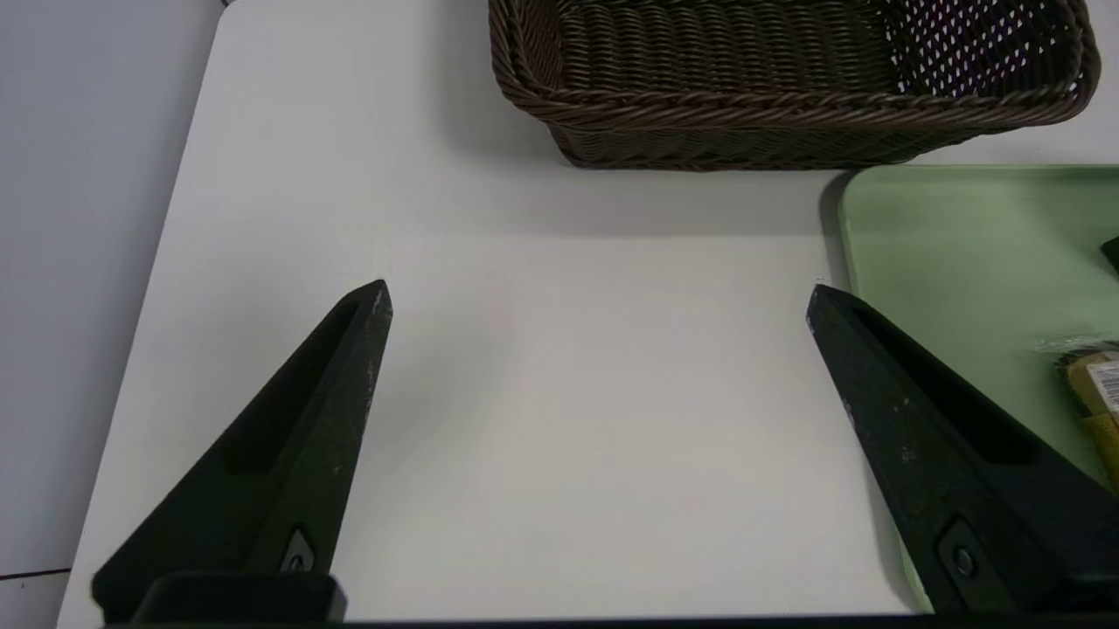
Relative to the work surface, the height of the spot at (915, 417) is 22.5 centimeters.
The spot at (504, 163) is 0.0 centimeters above the work surface.
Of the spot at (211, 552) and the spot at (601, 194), the spot at (601, 194) is lower.
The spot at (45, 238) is 6.1 centimeters above the work surface.
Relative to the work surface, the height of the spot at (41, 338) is 4.4 centimeters.
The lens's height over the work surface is 31.3 centimeters.
